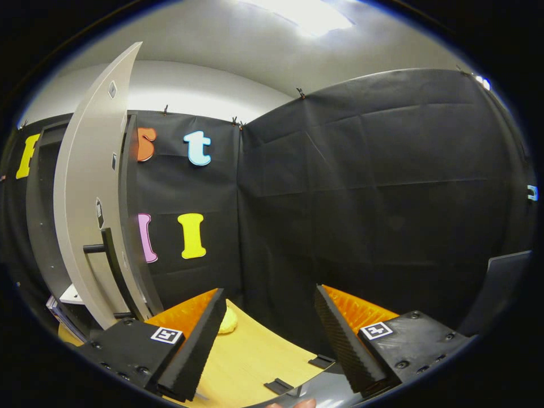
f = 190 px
> So how far is pixel (x=323, y=107) from pixel (x=295, y=229)?
(A) 68 centimetres (B) 18 centimetres (C) 28 centimetres (D) 43 centimetres
A
> So how far is pixel (x=238, y=305) from pixel (x=269, y=209)?
(A) 44 centimetres (B) 85 centimetres (C) 23 centimetres
B
> So how far is pixel (x=207, y=147) from pixel (x=290, y=253)?
(A) 27 centimetres (B) 50 centimetres (C) 15 centimetres (D) 91 centimetres
D
> What's the z-distance of pixel (x=295, y=229) from the camera?
(A) 51 centimetres (B) 87 centimetres (C) 247 centimetres (D) 146 centimetres
B
> How far into the scene is pixel (x=375, y=143), counting from the camera?
(A) 119 centimetres (B) 251 centimetres (C) 56 centimetres
C
> Check which of pixel (x=207, y=147) and pixel (x=323, y=107) is farther from the camera.
(A) pixel (x=207, y=147) (B) pixel (x=323, y=107)
A
> How far from the camera would you say pixel (x=290, y=253) is?
(A) 89 centimetres (B) 175 centimetres
A
> what is distance of pixel (x=238, y=305) to the camera
(A) 55 centimetres (B) 114 centimetres
B
